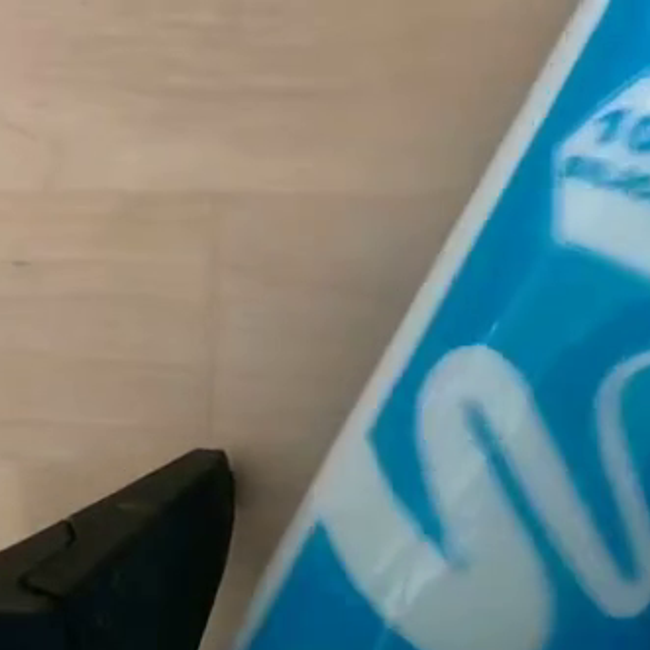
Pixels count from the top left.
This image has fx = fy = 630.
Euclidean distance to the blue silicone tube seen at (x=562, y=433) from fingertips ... 0.044 meters
